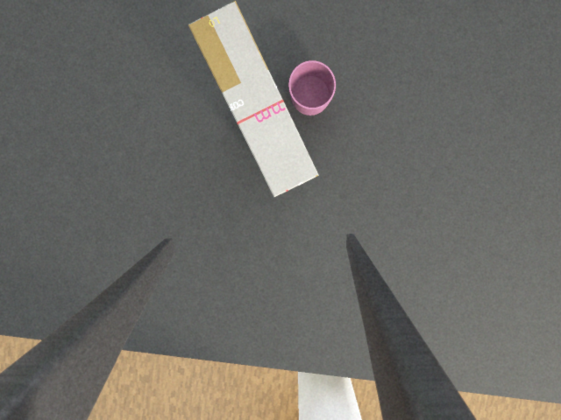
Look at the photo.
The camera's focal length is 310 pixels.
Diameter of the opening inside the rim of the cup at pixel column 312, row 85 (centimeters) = 4.6 cm
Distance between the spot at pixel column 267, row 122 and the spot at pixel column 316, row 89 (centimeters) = 19.3 cm
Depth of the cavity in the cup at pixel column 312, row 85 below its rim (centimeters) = 3.9 cm
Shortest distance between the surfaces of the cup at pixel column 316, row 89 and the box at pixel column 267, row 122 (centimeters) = 2.0 cm
